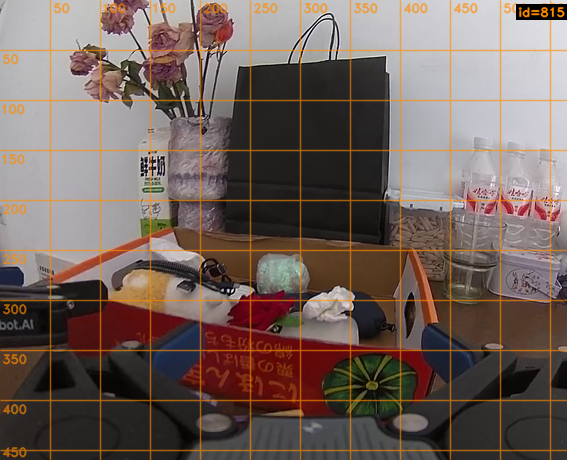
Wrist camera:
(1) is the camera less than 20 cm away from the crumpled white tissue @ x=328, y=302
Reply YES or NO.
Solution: NO
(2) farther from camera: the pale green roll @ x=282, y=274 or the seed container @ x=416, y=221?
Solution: seed container
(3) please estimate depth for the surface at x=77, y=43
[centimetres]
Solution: 80.0
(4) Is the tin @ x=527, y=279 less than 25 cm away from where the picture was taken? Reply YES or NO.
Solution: NO
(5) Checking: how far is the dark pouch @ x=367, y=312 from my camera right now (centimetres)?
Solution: 31.4
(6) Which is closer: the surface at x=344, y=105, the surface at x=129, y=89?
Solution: surface at x=344, y=105
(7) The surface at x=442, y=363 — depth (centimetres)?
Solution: 10.4
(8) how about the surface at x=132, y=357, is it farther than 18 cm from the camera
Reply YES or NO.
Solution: NO
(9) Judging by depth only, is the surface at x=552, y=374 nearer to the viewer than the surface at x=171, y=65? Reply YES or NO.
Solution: YES
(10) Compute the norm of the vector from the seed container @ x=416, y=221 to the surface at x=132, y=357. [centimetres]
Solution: 44.4
